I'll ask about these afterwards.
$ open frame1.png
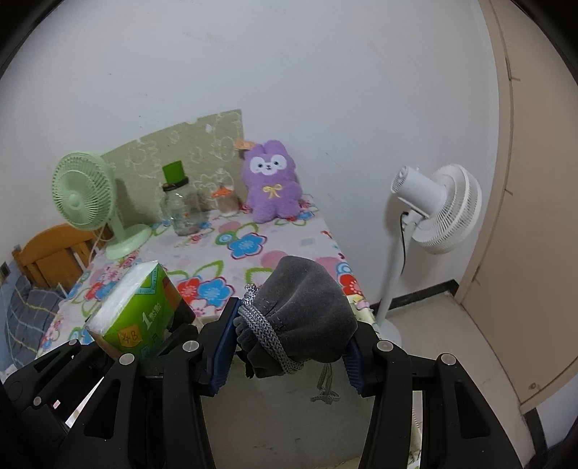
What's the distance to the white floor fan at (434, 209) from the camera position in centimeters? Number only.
52.2
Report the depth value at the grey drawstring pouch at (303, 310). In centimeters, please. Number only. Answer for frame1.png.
9.0
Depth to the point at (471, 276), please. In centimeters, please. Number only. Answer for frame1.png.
89.1
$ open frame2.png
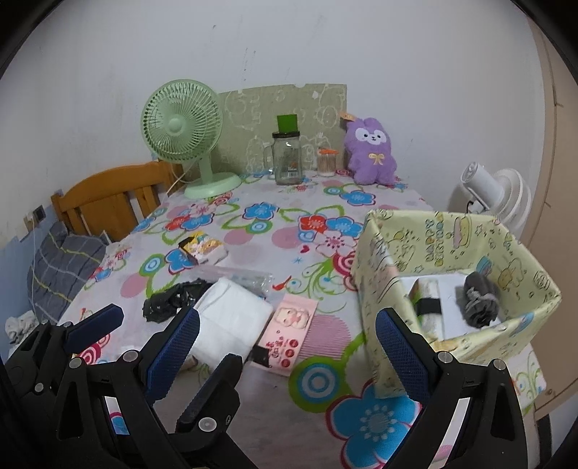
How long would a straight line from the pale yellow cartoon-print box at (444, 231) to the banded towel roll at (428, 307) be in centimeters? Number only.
10.8
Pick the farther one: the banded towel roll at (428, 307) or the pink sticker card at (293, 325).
pink sticker card
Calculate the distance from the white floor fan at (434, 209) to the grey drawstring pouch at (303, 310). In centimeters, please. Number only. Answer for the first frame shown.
60.7
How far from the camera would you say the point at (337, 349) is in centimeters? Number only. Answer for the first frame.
8.4
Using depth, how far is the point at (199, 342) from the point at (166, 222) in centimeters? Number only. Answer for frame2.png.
37.0
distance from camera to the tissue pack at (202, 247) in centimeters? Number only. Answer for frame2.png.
31.8
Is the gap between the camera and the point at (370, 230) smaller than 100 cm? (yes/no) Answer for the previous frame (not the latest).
yes
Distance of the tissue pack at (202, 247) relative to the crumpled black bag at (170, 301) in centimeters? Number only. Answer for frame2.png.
11.5
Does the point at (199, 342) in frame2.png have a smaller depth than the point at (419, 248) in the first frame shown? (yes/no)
yes
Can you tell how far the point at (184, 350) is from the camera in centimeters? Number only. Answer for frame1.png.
7.1
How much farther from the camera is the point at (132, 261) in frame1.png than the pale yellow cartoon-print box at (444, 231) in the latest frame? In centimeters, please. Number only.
26.0
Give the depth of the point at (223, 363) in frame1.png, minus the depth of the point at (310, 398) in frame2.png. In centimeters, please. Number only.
-8.1
